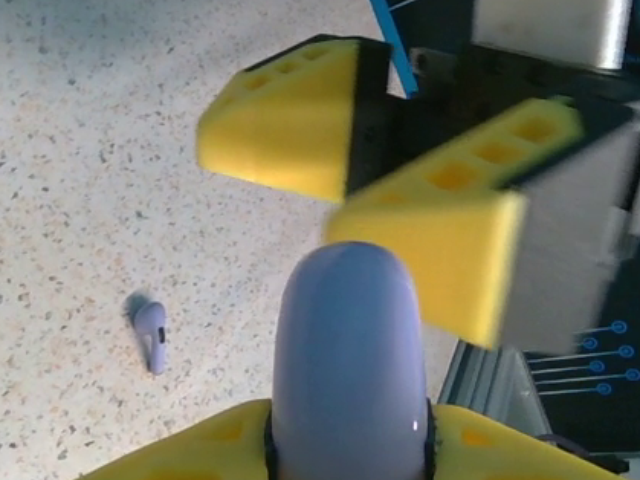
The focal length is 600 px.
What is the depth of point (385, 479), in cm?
7.1
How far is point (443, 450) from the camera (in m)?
0.078
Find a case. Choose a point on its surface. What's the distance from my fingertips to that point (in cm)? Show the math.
Where the fingertips would meet: at (353, 439), depth ≈ 9.3 cm
Case: at (349, 390), depth ≈ 7.1 cm
Ahead = object depth - fingertip depth = 7.1 - 9.3 = -2.2 cm
Right of the fingertips ≈ -0.1 cm
Down from the fingertips ≈ -1.4 cm
Total distance = √(ahead² + right² + down²) = √((-2.2)² + (-0.1)² + (-1.4)²) = 2.6 cm
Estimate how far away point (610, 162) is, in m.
0.123
